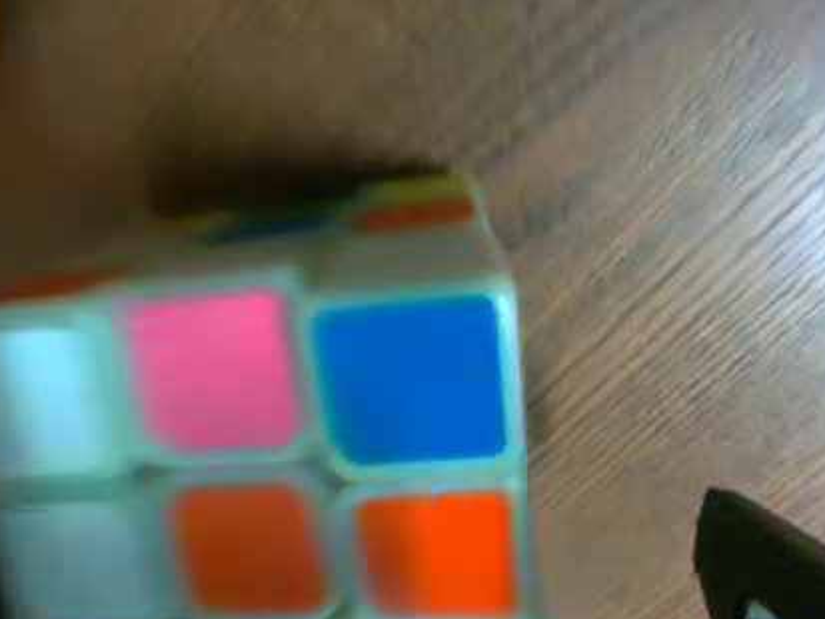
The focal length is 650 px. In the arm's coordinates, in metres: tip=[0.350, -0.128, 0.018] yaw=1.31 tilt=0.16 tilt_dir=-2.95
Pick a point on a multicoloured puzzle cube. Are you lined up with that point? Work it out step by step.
Multicoloured puzzle cube: pixel (232, 400)
Where the gripper would land: (372, 430)
Offset right in the image ≈ -0.010 m
Offset up in the image ≈ 0.034 m
Image right, in the arm's axes = (cos(yaw), sin(yaw)) = (cos(1.31), sin(1.31)) = (0.258, 0.966)
Image up, in the arm's axes = (-sin(yaw), cos(yaw)) = (-0.966, 0.258)
Move = offset right · image right + offset up · image up = -0.010 · (0.258, 0.966) + 0.034 · (-0.966, 0.258) = (-0.035, -0.001) m
New position = tip + move = (0.350, -0.128) + (-0.035, -0.001) = (0.315, -0.129) m
Length of the move = √((-0.035)² + (-0.001)²) = 0.035 m
Lined up (within 0.02 m)? 0.035 ≥ 0.02, so no
